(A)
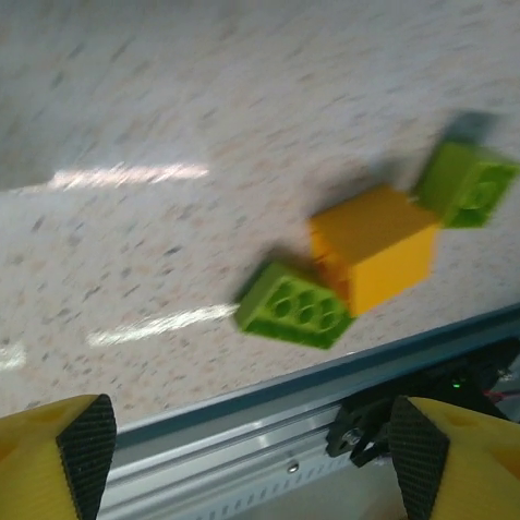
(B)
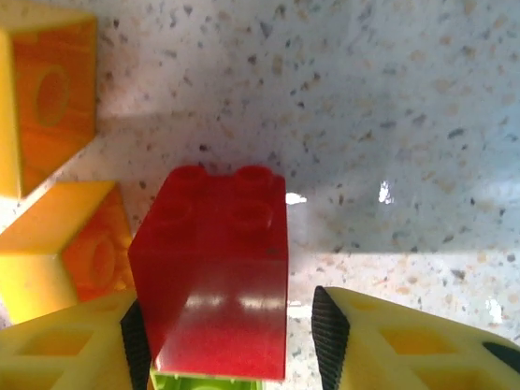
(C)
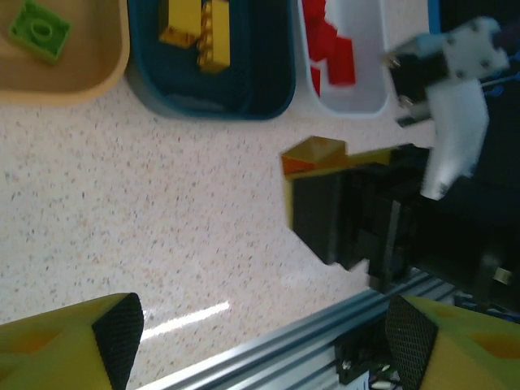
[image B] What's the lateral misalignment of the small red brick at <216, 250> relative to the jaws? 0.4 cm to the left
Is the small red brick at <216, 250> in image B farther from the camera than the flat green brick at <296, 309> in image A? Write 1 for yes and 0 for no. 0
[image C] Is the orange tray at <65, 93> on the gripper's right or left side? left
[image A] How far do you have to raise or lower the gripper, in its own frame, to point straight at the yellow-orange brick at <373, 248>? 0.7 cm up
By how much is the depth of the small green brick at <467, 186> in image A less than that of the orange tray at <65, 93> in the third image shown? 4.0 cm
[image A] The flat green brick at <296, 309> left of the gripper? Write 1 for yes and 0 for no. 0
